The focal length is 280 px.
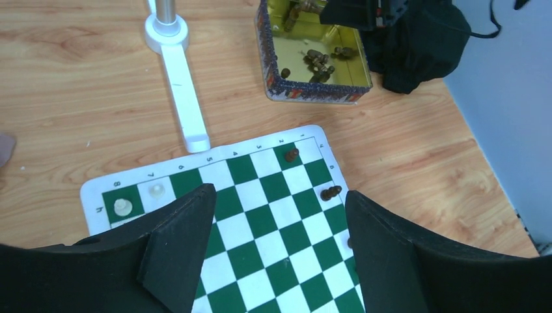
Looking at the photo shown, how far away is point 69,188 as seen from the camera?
308mm

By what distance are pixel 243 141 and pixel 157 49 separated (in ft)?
0.577

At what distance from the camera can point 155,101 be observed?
1.230 ft

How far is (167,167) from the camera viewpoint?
0.351m

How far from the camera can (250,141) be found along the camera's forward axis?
40.4 cm

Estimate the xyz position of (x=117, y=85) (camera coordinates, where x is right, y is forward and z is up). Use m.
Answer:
(-0.214, 0.364, 0.096)

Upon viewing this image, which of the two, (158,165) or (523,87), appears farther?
(523,87)

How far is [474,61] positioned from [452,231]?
383 millimetres

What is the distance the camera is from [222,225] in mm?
352

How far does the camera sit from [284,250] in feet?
1.211

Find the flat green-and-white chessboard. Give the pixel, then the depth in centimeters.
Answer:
(260, 261), 35.3 centimeters

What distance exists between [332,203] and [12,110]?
0.411m

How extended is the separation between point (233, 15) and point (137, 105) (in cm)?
22.8

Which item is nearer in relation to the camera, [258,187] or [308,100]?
[258,187]

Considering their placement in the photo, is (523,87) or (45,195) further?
(523,87)

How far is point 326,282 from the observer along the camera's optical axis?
37.4 cm

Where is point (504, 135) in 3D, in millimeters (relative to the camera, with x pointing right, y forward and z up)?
(483, 601, 52)

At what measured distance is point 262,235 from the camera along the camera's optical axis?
36.5 centimetres
